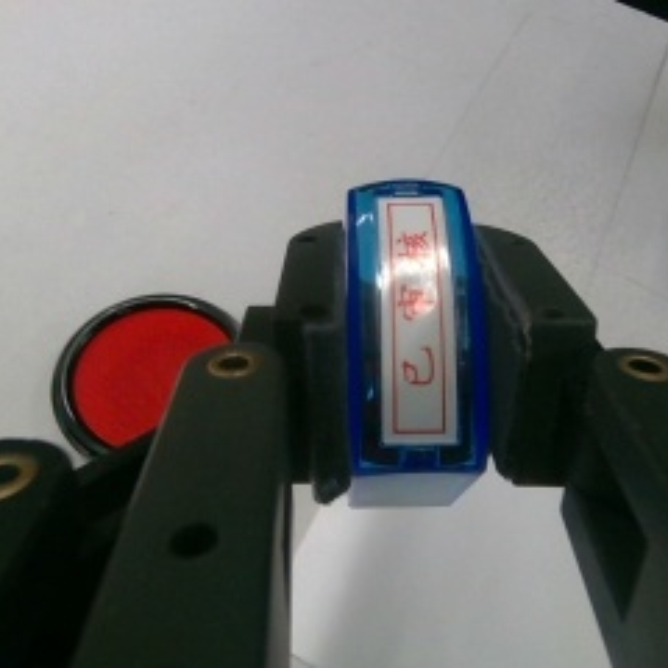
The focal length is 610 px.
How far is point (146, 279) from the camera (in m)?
0.239
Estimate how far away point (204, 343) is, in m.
0.216
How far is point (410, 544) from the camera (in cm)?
20.4
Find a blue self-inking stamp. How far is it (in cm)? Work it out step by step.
Pixel: (416, 282)
Edge pixels: (349, 344), (486, 342)
Size in pixels = √((486 - 349)² + (344 - 342)²) = 137 px
True size ≈ 2.0 cm
Distance from the camera = focal length · true size / size in pixels = 610 · 2.0 / 137 = 8.9 cm
